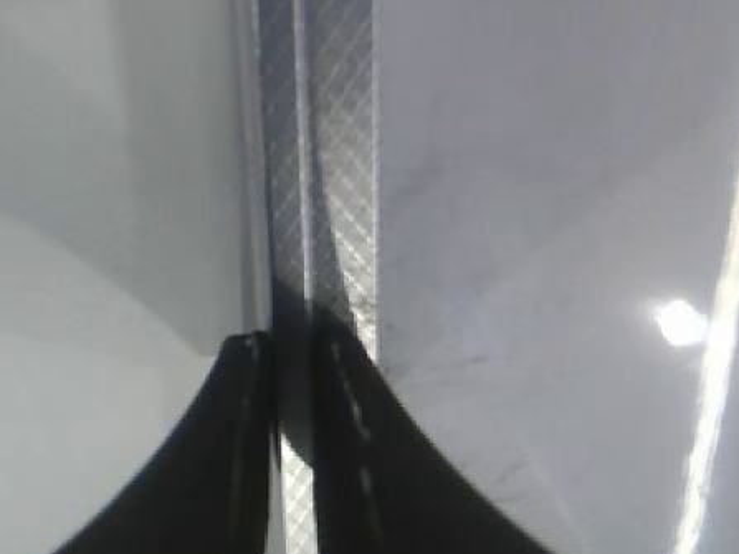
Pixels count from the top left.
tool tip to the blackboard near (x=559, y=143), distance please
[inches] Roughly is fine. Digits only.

2

